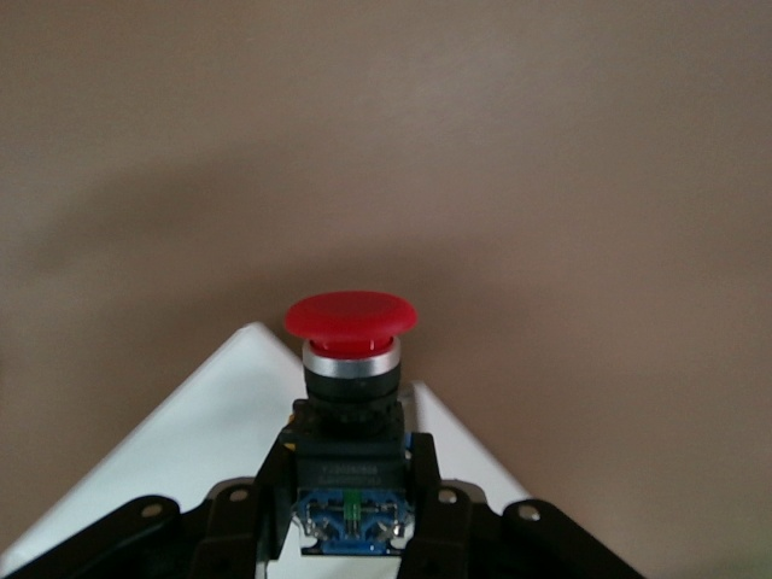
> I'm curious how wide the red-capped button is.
0.04 m.
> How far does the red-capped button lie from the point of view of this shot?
0.13 m.
